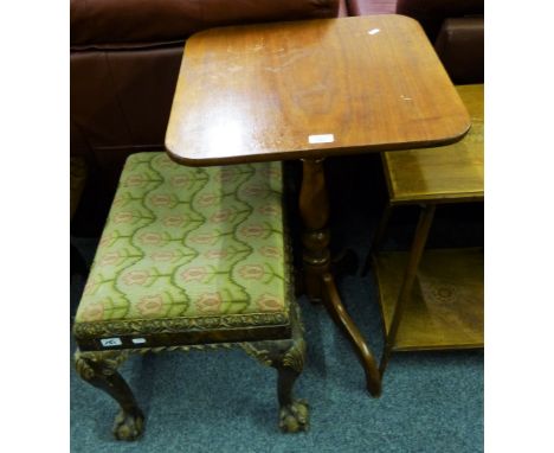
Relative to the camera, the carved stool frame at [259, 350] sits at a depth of 146 cm.
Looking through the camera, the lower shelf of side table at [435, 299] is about 181 cm away.
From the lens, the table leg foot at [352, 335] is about 170 cm away.
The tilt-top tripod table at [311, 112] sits 129 cm from the camera.
